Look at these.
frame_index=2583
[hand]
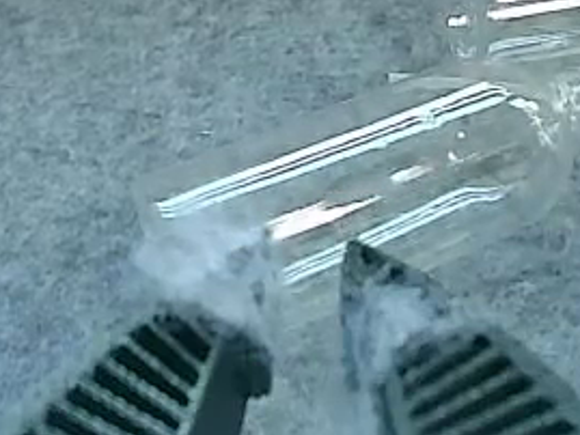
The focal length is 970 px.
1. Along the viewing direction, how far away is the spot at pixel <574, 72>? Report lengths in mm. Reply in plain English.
Looks like 261 mm.
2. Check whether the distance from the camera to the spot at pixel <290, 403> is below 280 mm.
Yes
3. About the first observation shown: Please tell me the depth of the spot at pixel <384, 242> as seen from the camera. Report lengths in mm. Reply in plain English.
It's 233 mm away.
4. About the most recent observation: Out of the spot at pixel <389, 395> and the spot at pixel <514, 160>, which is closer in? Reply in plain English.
The closer one is the spot at pixel <389, 395>.
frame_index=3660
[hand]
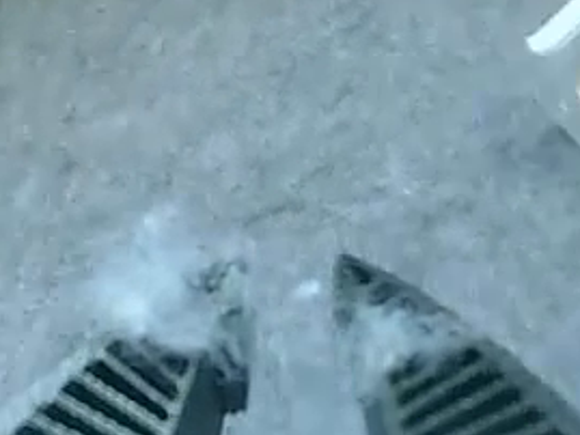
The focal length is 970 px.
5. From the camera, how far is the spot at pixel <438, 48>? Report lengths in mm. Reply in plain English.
About 251 mm.
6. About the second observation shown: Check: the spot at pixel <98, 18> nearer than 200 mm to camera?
No
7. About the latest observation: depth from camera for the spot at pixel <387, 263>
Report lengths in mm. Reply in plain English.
It's about 230 mm away.
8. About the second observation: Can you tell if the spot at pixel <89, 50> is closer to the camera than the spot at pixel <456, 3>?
No
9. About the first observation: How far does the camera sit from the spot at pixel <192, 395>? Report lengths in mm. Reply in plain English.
Looks like 106 mm.
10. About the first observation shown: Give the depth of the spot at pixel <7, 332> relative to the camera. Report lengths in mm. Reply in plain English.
Roughly 225 mm from the viewpoint.
